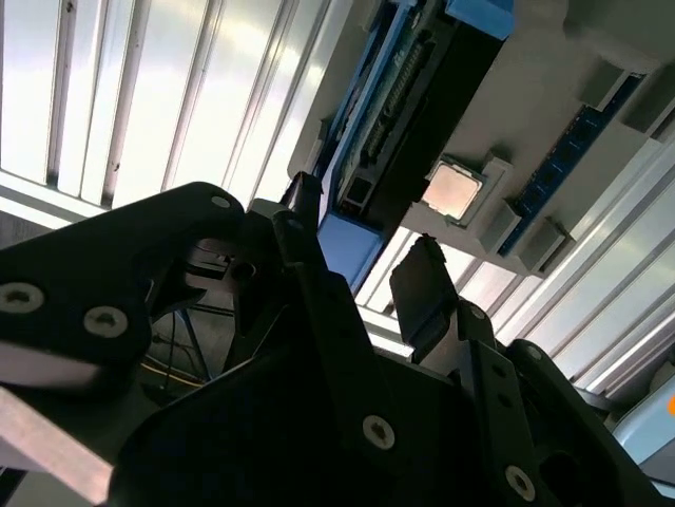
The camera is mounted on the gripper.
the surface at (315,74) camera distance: 10.4in
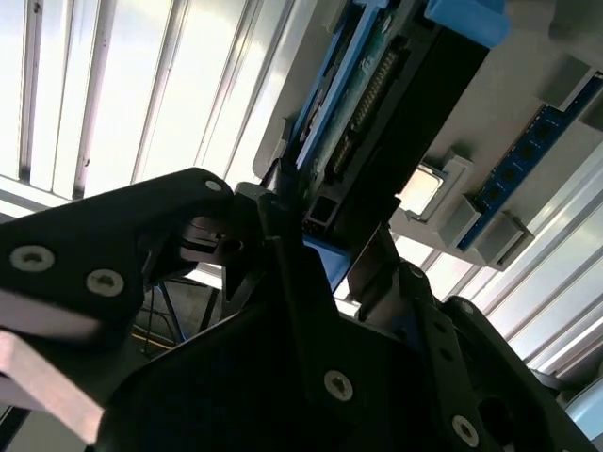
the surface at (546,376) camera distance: 15.1in
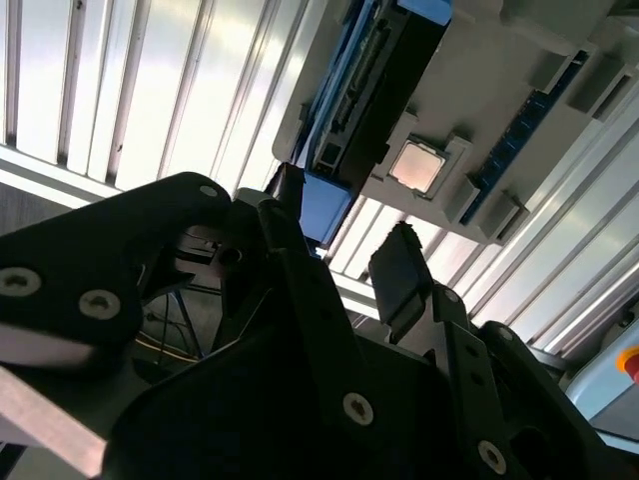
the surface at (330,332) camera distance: 3.0in
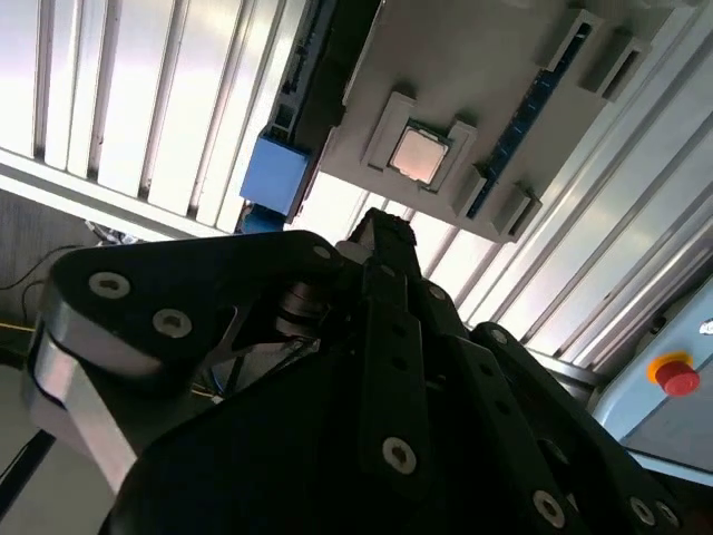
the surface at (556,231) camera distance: 14.1in
